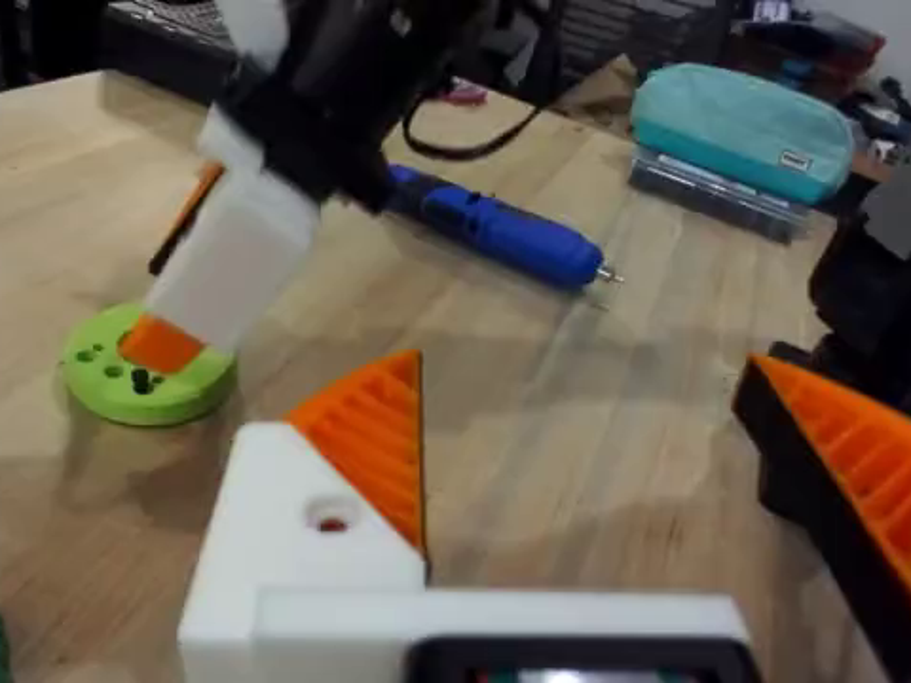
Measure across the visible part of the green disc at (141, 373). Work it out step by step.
True size ≈ 8.5 cm
Edge pixels: (72, 333), (207, 411)
Size in the image = √((207 − 72)² + (411 − 333)²) = 156 px
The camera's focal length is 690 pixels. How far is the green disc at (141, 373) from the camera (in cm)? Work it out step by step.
Depth = focal length × true size ÷ size in the image = 690 × 8.5 ÷ 156 = 37.6 cm
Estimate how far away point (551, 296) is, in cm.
55.6
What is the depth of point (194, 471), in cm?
34.4
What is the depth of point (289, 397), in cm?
40.0
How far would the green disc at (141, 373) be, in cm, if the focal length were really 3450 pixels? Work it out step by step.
Depth = focal length × true size ÷ size in the image = 3450 × 8.5 ÷ 156 = 188.0 cm
